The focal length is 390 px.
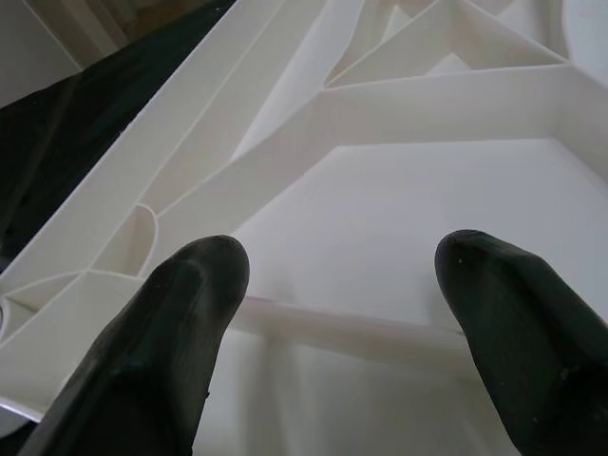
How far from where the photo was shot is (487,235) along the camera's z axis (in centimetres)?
9.0

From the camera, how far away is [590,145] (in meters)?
0.136

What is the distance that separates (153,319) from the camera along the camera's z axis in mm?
62

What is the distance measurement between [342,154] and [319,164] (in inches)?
0.49

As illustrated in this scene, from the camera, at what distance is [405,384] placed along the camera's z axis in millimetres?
110

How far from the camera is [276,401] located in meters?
0.124

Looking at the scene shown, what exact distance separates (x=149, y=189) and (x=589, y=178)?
0.578ft

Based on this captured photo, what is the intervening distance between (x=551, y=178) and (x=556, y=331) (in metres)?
0.102

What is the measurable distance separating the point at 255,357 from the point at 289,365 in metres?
0.012

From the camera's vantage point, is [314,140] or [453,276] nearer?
[453,276]

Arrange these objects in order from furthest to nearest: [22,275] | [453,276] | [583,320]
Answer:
[22,275] → [453,276] → [583,320]

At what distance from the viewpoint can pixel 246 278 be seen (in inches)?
4.08

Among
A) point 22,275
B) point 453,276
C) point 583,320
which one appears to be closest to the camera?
point 583,320

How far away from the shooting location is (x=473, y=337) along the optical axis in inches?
3.23

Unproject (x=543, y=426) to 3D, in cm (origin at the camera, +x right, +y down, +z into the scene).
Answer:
(3.8, 3.2, 6.2)

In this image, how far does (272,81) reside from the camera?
0.233 meters

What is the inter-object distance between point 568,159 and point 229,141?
0.155m

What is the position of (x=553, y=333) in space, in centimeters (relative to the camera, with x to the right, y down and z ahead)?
(3.9, 1.7, 6.0)

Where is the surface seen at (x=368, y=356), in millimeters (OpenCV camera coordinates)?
(19, 40, 119)

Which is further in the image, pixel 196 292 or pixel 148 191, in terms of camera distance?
pixel 148 191

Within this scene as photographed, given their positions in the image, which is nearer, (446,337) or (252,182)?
(446,337)

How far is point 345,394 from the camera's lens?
4.69 inches
